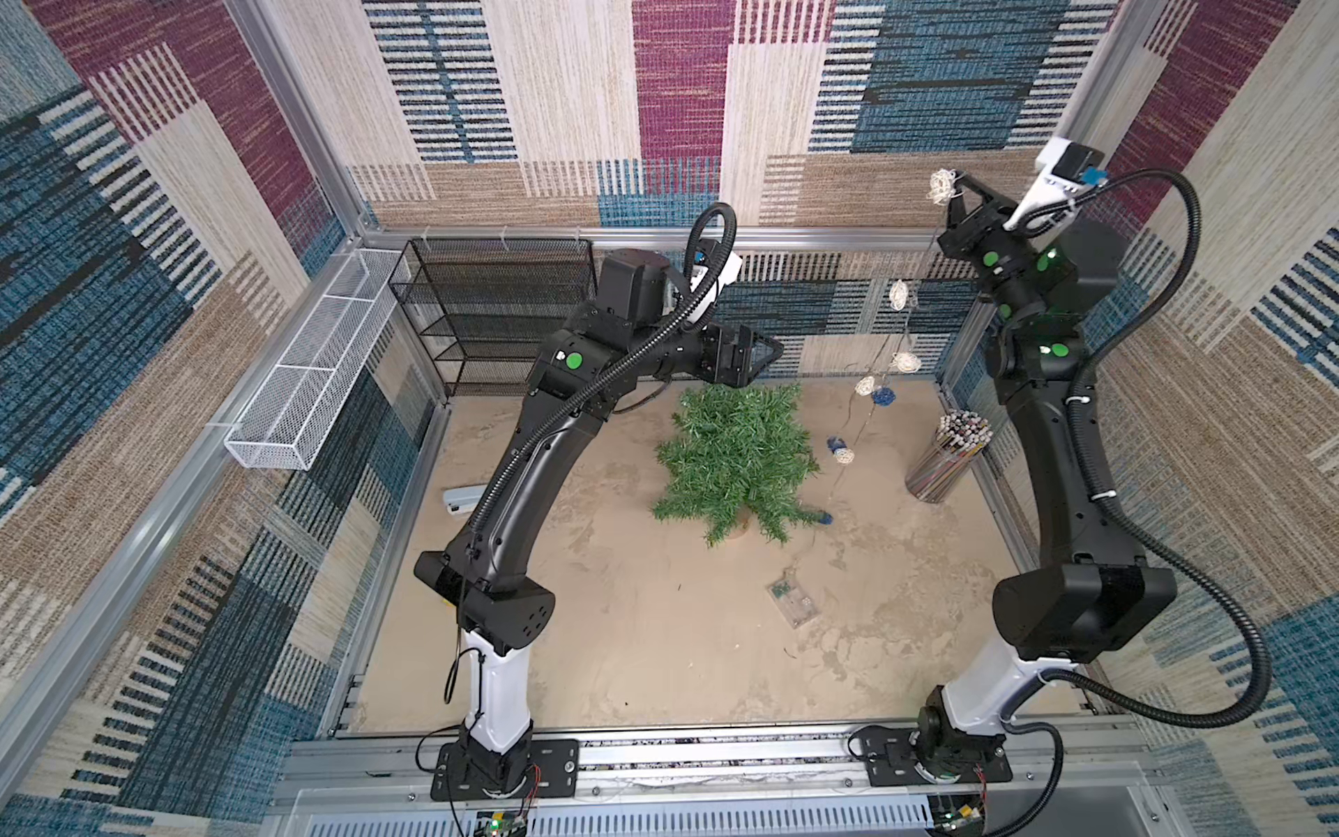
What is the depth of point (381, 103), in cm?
79.7
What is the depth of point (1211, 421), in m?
0.652
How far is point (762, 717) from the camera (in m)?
0.793
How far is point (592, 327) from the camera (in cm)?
51.7
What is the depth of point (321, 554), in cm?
84.7
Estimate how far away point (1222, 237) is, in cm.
63.4
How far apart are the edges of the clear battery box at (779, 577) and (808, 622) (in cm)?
8.5
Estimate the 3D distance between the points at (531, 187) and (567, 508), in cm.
58.1
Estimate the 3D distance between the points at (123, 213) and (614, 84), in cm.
60.9
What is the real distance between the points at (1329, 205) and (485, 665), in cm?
97.6
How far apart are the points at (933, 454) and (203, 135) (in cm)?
115.6
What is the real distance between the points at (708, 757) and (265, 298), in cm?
91.4
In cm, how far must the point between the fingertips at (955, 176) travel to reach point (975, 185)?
3.8
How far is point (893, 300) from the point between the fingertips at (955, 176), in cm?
15.4
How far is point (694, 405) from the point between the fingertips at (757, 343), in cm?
16.1
